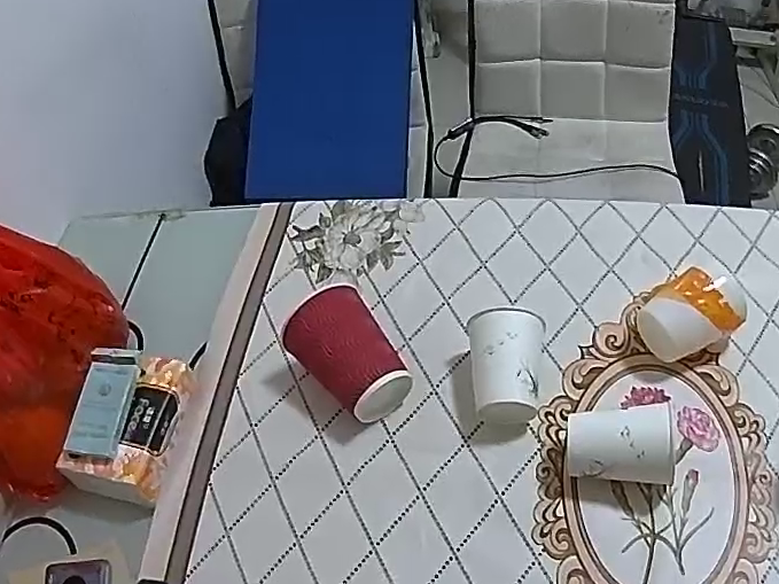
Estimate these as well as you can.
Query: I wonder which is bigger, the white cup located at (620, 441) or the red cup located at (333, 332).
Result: red cup
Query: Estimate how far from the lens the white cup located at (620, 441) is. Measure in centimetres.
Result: 56.8
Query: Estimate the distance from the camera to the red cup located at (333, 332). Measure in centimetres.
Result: 63.3
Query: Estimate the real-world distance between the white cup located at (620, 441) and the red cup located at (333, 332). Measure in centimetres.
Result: 27.3
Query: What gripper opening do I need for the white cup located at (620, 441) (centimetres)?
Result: 5.9
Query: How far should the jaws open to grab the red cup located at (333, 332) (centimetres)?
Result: 7.6
